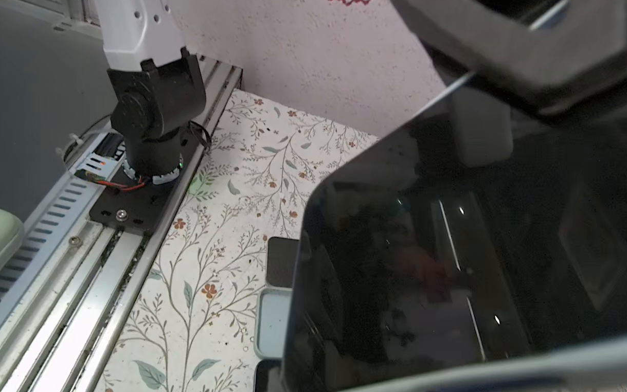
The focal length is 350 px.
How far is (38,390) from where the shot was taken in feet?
0.906

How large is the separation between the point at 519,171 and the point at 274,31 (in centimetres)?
64.6

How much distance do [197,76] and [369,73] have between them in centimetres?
39.0

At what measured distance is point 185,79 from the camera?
1.225 feet

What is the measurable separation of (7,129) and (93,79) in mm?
145

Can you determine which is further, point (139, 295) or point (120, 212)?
point (120, 212)

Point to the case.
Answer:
[521, 375]

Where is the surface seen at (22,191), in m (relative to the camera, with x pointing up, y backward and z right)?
(0.004, -0.385, -0.321)

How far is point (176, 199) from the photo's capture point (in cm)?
43.7

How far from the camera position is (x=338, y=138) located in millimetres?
637

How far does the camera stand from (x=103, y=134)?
1.553 ft

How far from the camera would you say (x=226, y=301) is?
0.370m

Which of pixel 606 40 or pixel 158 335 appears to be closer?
pixel 606 40

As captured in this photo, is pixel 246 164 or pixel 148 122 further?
pixel 246 164

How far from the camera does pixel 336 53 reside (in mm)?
661

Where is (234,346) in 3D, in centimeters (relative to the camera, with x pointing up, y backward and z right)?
(-14.3, -34.1, -7.9)

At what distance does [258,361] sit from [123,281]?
16.1cm

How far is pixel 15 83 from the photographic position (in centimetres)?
48.8
